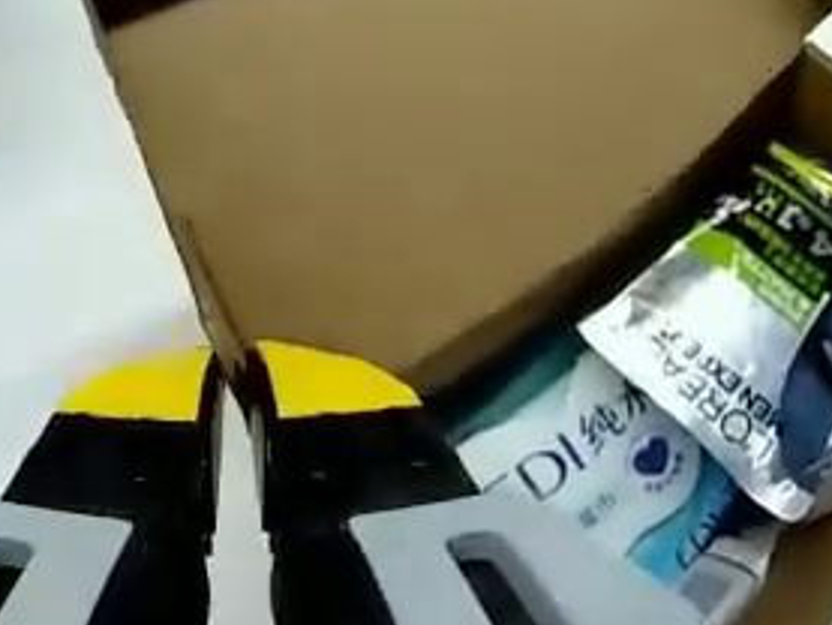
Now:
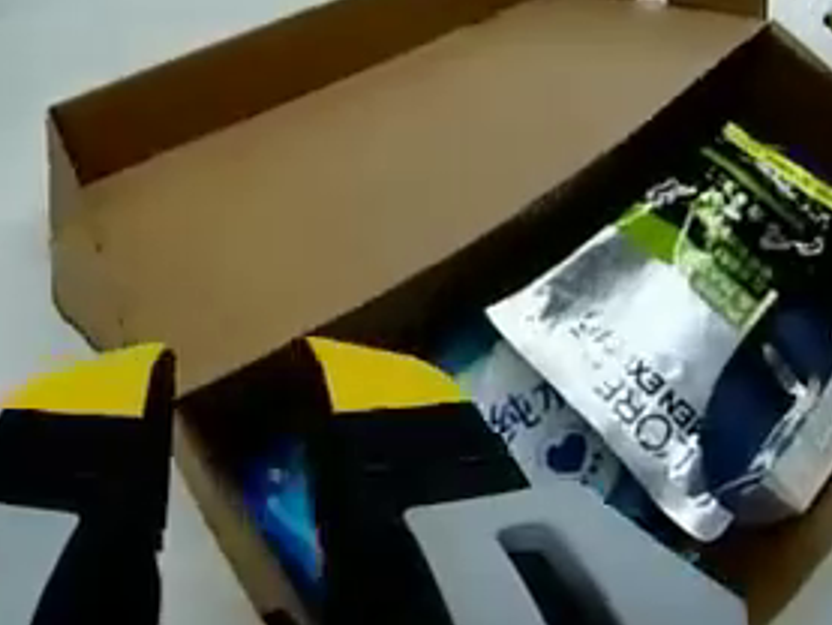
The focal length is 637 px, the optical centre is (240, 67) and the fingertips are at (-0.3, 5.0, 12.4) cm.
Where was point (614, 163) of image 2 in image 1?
[685, 181]
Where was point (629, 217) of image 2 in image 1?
[694, 233]
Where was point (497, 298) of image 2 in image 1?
[587, 313]
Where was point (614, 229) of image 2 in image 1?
[682, 244]
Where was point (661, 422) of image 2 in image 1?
[742, 417]
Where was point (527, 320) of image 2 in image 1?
[612, 330]
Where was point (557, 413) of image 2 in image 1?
[641, 418]
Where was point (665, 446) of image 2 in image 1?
[747, 438]
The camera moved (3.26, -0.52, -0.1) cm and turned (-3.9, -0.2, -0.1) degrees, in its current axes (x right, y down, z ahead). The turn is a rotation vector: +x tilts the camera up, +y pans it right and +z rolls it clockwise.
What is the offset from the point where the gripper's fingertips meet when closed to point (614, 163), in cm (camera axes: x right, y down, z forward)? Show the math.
Match in image 1: (685, 181)
Lens distortion: too large to triangulate
Estimated depth ≈ 19.1 cm
Right of the camera ≈ 12.9 cm
Down from the camera ≈ 3.3 cm
Offset = (right, down, depth) − fingertips = (12.9, 3.3, 19.1) − (-0.3, 5.0, 12.4) = (13.2, -1.7, 6.7) cm
If I closed now, would that point be between the fingertips? no
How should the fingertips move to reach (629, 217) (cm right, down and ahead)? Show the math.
Match in image 1: (694, 233)
Lens distortion: too large to triangulate
Estimated depth ≈ 20.4 cm
Right of the camera ≈ 14.7 cm
Down from the camera ≈ 5.7 cm
Offset = (right, down, depth) − fingertips = (14.7, 5.7, 20.4) − (-0.3, 5.0, 12.4) = (15.0, 0.7, 8.0) cm
If I closed now, would that point be between the fingertips? no
